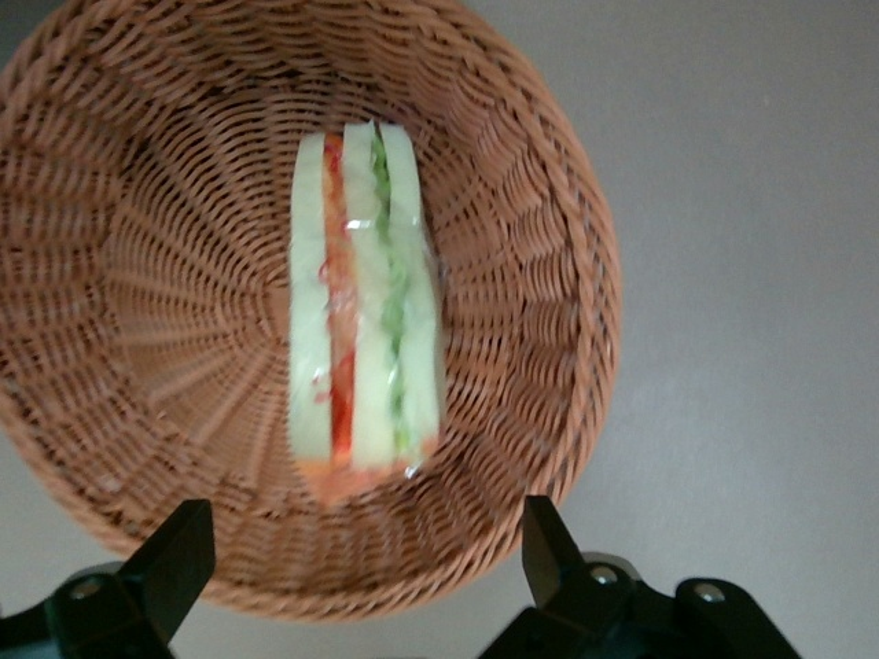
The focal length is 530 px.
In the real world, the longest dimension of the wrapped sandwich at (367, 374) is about 5.9 inches.
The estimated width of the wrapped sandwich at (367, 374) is 2.1 inches.
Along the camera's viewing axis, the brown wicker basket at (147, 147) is 10.1 inches out.
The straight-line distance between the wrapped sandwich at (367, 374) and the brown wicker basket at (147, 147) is 6.8 inches.
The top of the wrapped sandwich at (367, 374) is 3.7 inches above the tabletop.
